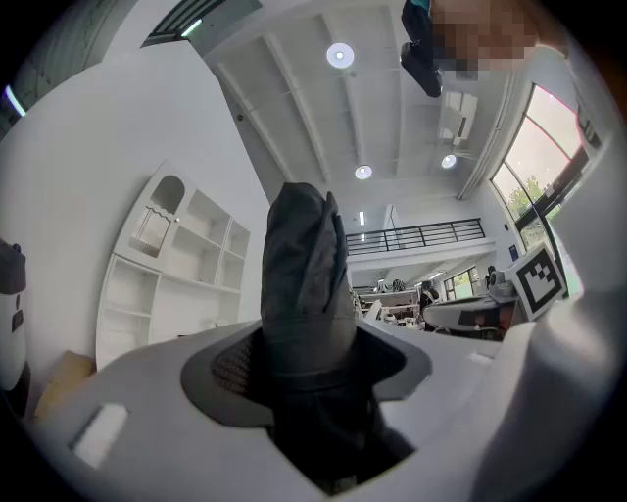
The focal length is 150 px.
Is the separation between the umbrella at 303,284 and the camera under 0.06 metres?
no
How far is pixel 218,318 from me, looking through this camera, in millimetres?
Maybe 1021 millimetres.
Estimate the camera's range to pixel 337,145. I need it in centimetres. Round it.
Close to 476 centimetres.
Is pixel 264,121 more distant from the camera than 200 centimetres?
yes
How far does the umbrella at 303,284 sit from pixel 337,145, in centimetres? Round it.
roughly 611 centimetres
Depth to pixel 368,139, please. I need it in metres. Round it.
Maybe 4.32 metres.
